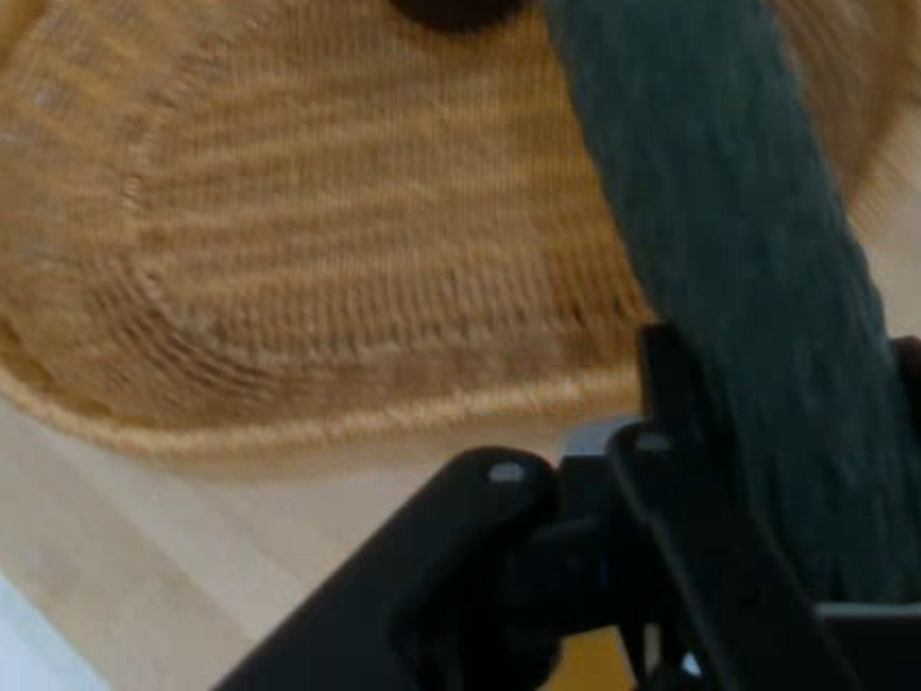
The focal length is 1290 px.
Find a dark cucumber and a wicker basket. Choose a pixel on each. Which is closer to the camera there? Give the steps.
Dark cucumber: pixel (748, 256), depth ~ 16.7 cm
Wicker basket: pixel (237, 213), depth ~ 51.4 cm
Compare the depths: 16.7 < 51.4
Answer: dark cucumber
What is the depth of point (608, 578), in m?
0.13
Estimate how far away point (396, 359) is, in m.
0.47
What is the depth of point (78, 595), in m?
0.47
